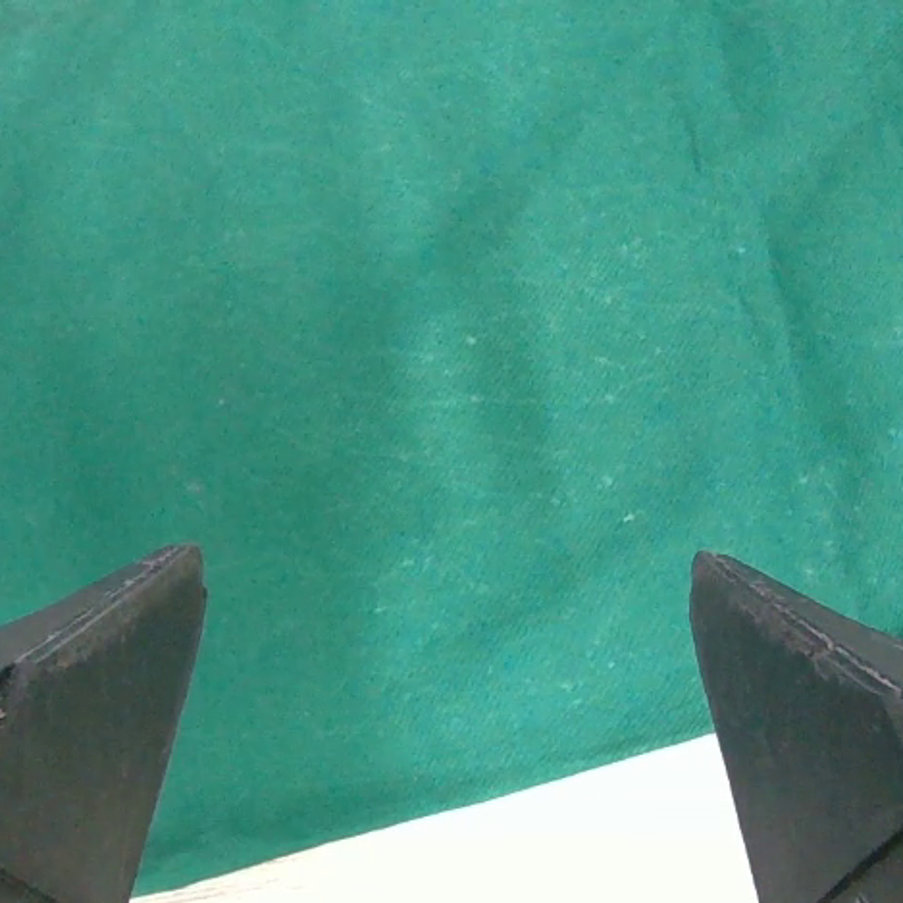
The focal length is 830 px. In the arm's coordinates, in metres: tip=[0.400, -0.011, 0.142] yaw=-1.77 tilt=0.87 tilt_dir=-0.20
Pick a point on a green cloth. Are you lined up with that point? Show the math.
Green cloth: pixel (461, 303)
Going straight down, the gripper lands at: (450, 522)
Offset right in the picture ≈ 0.003 m
Offset up in the picture ≈ 0.070 m
Picture right, in the arm's axes = (cos(yaw), sin(yaw)) = (cos(-1.77), sin(-1.77)) = (-0.198, -0.980)
Picture up, in the arm's axes = (-sin(yaw), cos(yaw)) = (0.980, -0.198)
Move = offset right × picture right + offset up × picture up = 0.003 × (-0.198, -0.980) + 0.070 × (0.980, -0.198) = (0.068, -0.017) m
Goal = tip + move = (0.400, -0.011) + (0.068, -0.017) = (0.468, -0.028) m
Distance to move = √(0.068² + (-0.017)²) = 0.070 m
Lined up (within 0.02 m)? 0.070 ≥ 0.02, so no
